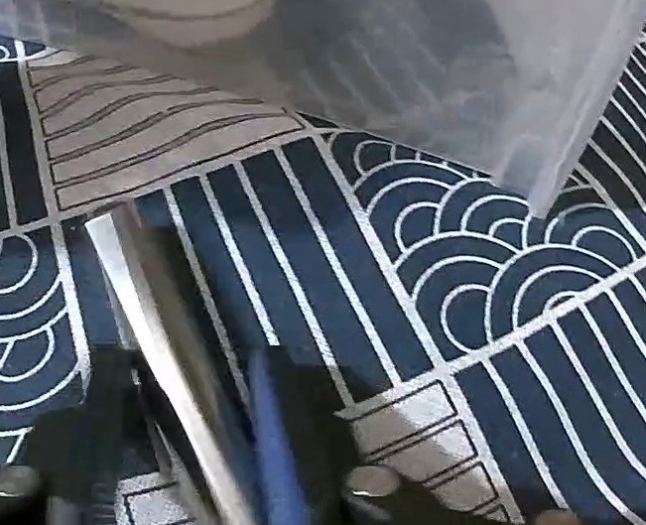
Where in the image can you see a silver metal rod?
(173, 344)

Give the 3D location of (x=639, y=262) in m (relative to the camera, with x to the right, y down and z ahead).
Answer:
(0.088, 0.001, 0.153)

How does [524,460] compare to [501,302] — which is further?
[501,302]

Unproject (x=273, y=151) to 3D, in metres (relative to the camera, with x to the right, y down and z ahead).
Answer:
(-0.013, -0.030, 0.162)

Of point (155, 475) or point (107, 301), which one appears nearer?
point (155, 475)

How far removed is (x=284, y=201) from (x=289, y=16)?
47 mm

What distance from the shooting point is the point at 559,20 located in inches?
4.48

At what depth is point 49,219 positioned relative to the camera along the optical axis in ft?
0.482

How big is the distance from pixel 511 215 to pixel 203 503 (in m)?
0.105

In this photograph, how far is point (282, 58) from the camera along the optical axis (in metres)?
0.155

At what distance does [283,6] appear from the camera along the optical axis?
0.139 metres

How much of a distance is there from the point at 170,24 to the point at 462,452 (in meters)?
0.132

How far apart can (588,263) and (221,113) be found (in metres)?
0.109

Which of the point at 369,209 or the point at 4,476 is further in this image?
the point at 369,209

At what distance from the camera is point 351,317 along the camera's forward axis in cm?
14.0

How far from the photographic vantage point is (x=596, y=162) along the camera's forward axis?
173 millimetres

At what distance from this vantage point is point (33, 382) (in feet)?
0.401

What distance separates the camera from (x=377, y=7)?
13.0 centimetres

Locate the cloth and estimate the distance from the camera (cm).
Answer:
[599,354], 13.8 cm
